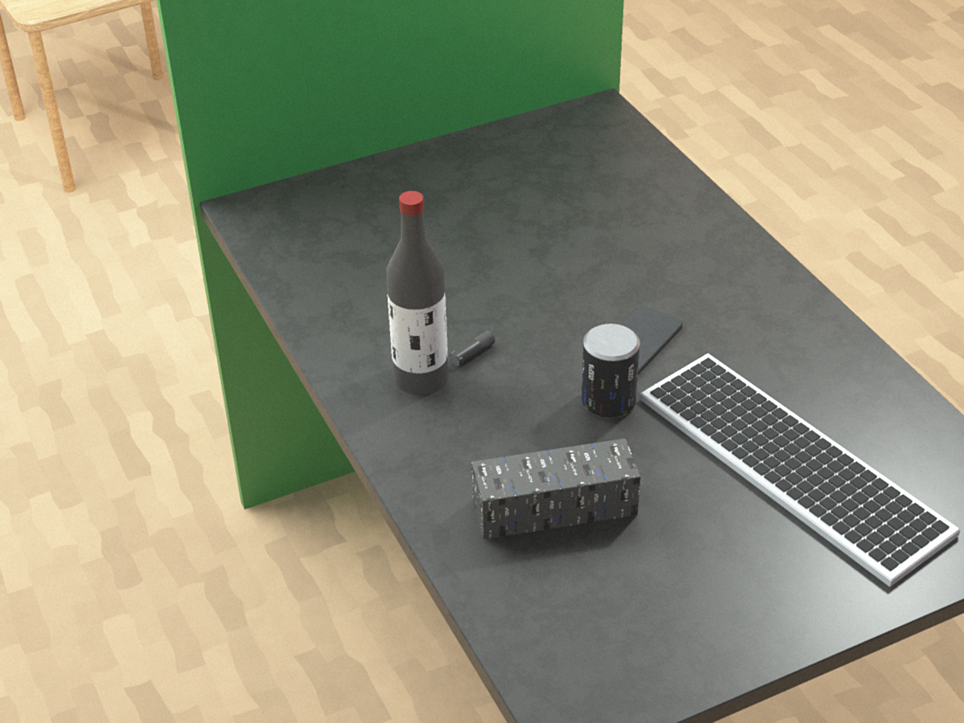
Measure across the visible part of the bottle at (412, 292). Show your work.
Physical size ≈ 7.4 cm
Edge pixels: (388, 294), (444, 291)
Size in pixels = √((444 − 388)² + (294 − 291)²) = 56 px
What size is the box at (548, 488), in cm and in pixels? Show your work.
Physical size ≈ 20.6 cm
Edge pixels: (473, 501), (639, 474)
Size in pixels = √((639 − 473)² + (501 − 474)²) = 168 px
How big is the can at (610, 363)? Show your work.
Physical size ≈ 12.7 cm
Edge pixels: (608, 418), (612, 324)
Size in pixels = √((612 − 608)² + (418 − 324)²) = 94 px
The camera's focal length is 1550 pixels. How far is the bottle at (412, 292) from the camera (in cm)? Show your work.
Distance from the camera = focal length × physical size ÷ size in pixels = 1550 × 7.4 ÷ 56 = 204.8 cm
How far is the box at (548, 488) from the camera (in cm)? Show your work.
Distance from the camera = focal length × physical size ÷ size in pixels = 1550 × 20.6 ÷ 168 = 190.1 cm
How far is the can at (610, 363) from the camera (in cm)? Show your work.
Distance from the camera = focal length × physical size ÷ size in pixels = 1550 × 12.7 ÷ 94 = 209.4 cm
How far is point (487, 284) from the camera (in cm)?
231.0
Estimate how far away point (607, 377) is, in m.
2.033
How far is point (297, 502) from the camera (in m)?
2.954
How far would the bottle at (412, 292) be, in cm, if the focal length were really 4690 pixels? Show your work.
Distance from the camera = focal length × physical size ÷ size in pixels = 4690 × 7.4 ÷ 56 = 619.8 cm
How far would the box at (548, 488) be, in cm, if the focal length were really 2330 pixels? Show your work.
Distance from the camera = focal length × physical size ÷ size in pixels = 2330 × 20.6 ÷ 168 = 285.7 cm
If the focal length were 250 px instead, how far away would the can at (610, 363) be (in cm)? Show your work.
Distance from the camera = focal length × physical size ÷ size in pixels = 250 × 12.7 ÷ 94 = 33.8 cm
